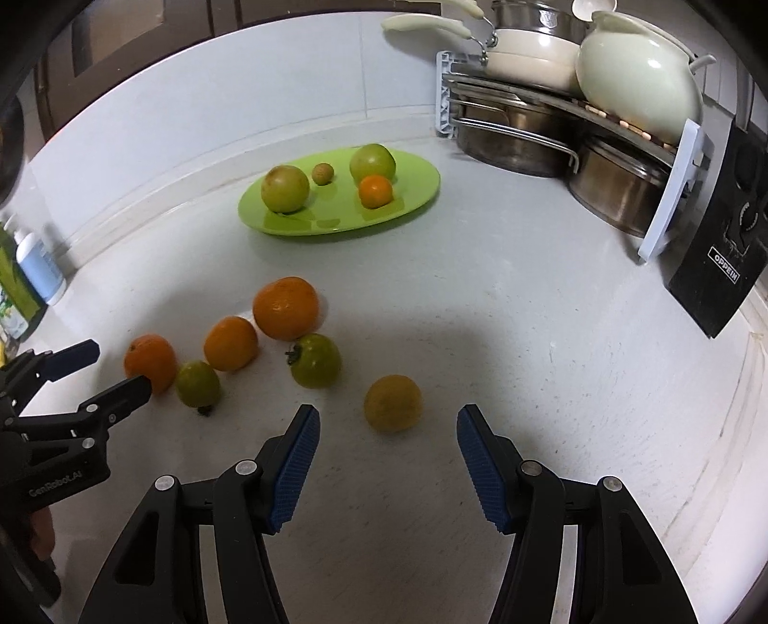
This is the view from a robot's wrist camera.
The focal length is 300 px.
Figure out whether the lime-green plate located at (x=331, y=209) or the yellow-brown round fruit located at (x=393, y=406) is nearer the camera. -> The yellow-brown round fruit is in front.
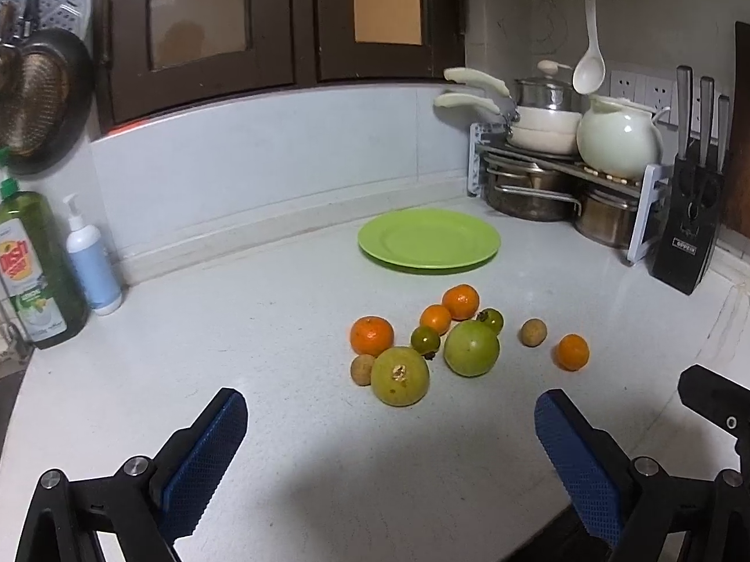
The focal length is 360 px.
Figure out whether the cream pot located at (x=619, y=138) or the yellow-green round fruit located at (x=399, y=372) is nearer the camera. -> The yellow-green round fruit is in front.
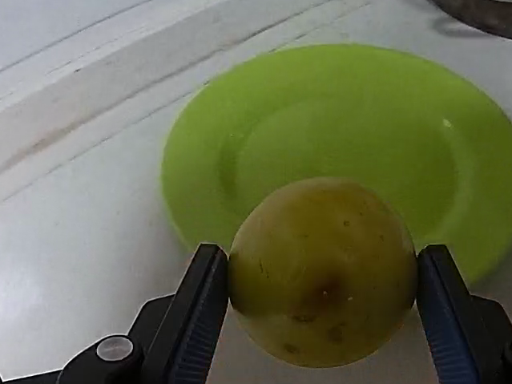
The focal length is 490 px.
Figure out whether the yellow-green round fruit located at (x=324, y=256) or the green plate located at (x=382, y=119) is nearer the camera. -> The yellow-green round fruit is in front.
